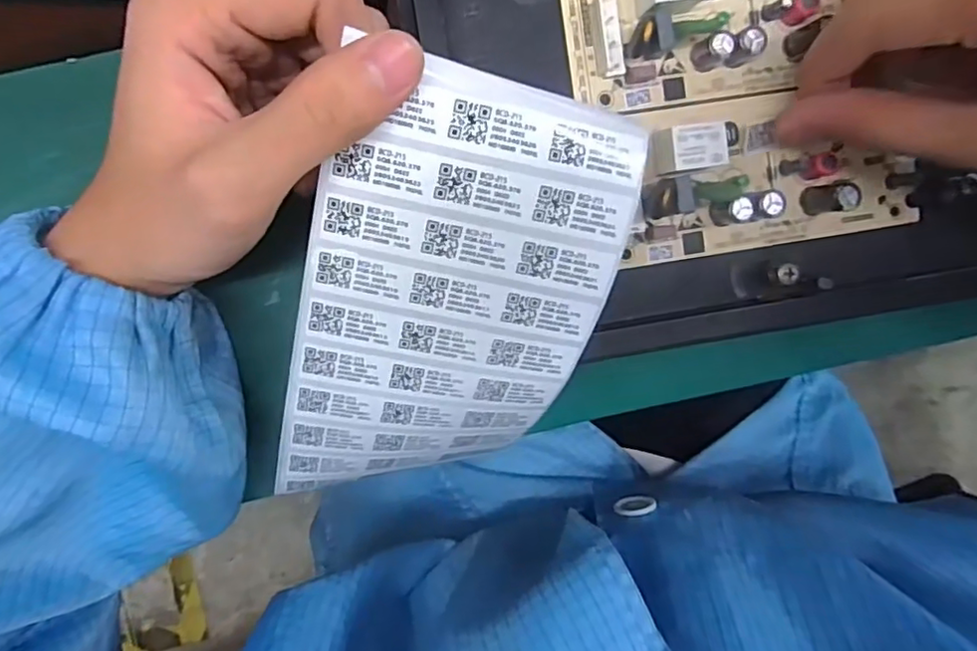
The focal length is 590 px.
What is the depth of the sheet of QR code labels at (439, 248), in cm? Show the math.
Endpoints: (439, 56), (300, 491)
Physical size ≈ 15.4 cm
Size in the image = √((439 − 300)² + (491 − 56)²) = 457 px
Depth = focal length × physical size / size in the image = 590 × 15.4 / 457 = 19.9 cm
